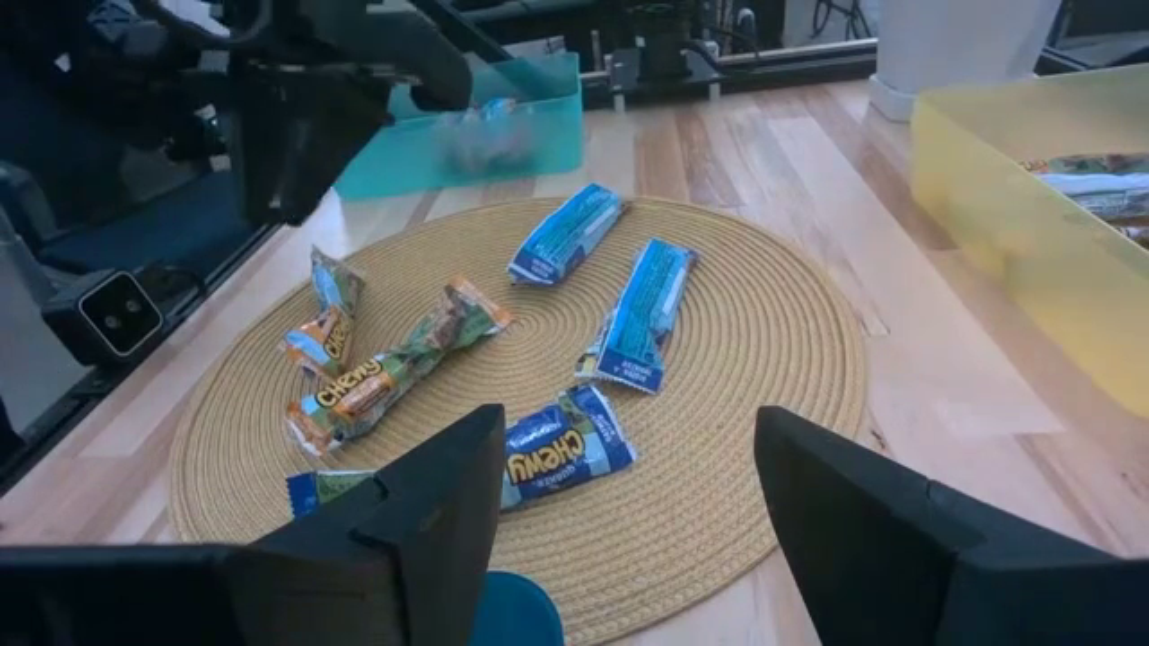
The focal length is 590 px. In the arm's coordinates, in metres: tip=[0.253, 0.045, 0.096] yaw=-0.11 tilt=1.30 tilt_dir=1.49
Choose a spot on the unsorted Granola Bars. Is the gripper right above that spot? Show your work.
Unsorted Granola Bars: at (640, 309)
Going straight down, the gripper lands: below the image
Gap right in the image ≈ 0.012 m
Gap up in the image ≈ 0.176 m
Image right, in the arm's axes = (cos(yaw), sin(yaw)) = (cos(-0.11), sin(-0.11)) = (0.994, -0.110)
Image up, in the arm's axes = (-sin(yaw), cos(yaw)) = (0.110, 0.994)
Move = gap right × image right + gap up × image up = 0.012 × (0.994, -0.110) + 0.176 × (0.110, 0.994) = (0.031, 0.174) m
Goal = tip + move = (0.253, 0.045) + (0.031, 0.174) = (0.284, 0.219) m
Distance to move = √(0.031² + 0.174²) = 0.177 m
Lined up (within 0.02 m)? 0.177 ≥ 0.02, so no
